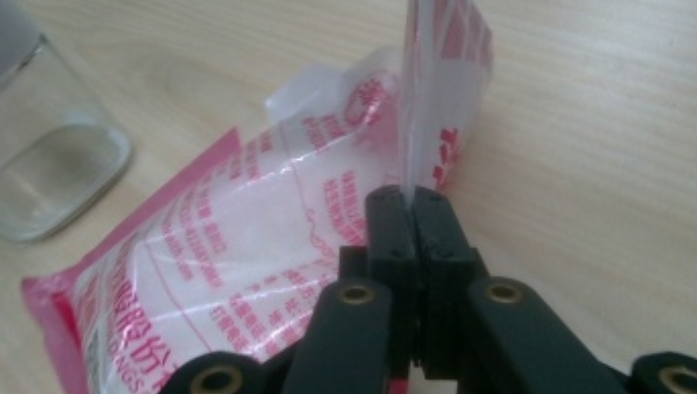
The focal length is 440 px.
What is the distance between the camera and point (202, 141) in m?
0.224

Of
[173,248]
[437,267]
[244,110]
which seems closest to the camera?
[437,267]

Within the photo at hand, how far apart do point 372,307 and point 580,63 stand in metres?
0.195

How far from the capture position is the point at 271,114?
22.2 centimetres

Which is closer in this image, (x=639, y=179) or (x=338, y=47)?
(x=639, y=179)

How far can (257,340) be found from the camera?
113 mm

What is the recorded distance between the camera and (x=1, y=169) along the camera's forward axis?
0.179 m

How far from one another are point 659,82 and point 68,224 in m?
0.279

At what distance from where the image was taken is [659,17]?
21.8cm

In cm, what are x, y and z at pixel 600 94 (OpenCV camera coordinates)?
(11.4, -4.6, 19.5)

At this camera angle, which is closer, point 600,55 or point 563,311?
point 563,311

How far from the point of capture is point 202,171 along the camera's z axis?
0.687 ft

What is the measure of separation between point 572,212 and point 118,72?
0.266 meters

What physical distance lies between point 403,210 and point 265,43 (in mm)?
203

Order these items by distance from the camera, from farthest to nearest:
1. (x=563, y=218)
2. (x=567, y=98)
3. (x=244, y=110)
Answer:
(x=244, y=110) → (x=567, y=98) → (x=563, y=218)

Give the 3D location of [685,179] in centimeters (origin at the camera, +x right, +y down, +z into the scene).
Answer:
(12.9, -0.7, 16.4)

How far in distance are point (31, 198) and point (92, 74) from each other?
0.117m

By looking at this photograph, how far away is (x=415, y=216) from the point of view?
92 mm

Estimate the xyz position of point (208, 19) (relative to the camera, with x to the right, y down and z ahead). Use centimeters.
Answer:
(-9.3, -11.8, 29.3)

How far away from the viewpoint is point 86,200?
209mm

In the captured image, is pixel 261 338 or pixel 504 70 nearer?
pixel 261 338

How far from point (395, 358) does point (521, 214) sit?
0.365 feet

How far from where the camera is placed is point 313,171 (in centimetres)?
15.1
